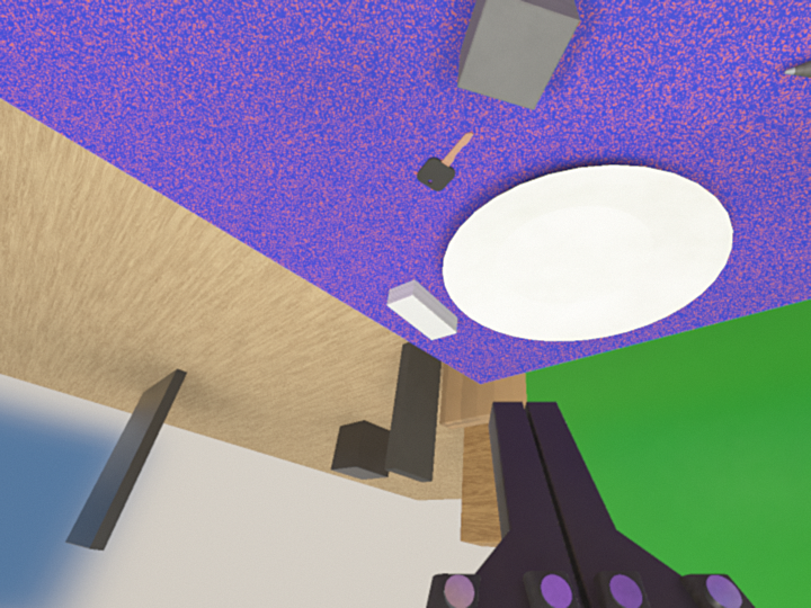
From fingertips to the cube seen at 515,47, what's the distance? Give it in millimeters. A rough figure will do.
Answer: 191 mm
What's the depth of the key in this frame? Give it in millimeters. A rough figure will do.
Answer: 317 mm
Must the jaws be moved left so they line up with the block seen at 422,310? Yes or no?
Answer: Yes
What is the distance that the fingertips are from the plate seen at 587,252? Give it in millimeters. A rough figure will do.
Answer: 316 mm
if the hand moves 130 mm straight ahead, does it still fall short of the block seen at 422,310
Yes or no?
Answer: Yes
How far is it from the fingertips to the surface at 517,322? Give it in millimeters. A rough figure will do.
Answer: 375 mm
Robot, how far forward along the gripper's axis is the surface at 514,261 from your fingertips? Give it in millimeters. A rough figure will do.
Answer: 281 mm
